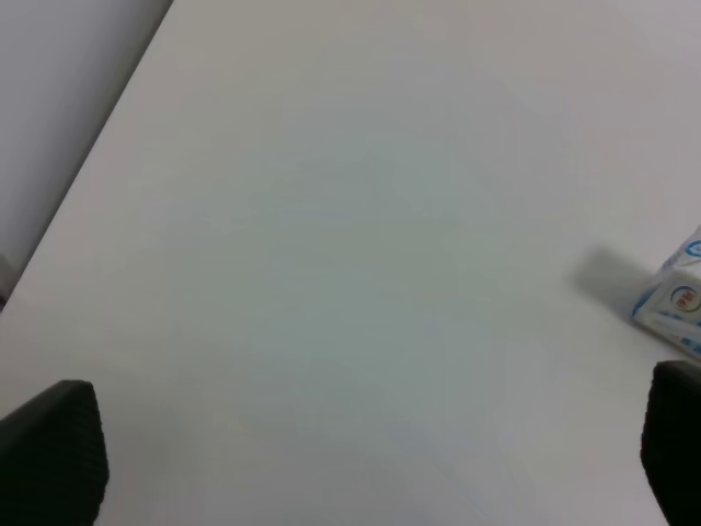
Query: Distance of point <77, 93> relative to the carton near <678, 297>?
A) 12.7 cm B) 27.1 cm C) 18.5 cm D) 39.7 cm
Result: D
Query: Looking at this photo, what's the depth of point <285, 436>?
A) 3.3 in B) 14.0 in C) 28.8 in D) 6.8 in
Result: B
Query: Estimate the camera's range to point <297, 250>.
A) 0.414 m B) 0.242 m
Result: A
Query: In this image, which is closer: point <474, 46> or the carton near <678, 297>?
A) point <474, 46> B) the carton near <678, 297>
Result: B
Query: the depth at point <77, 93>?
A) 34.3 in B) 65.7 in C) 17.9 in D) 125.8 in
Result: C
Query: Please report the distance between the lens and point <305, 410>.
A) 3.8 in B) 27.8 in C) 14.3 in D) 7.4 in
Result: C
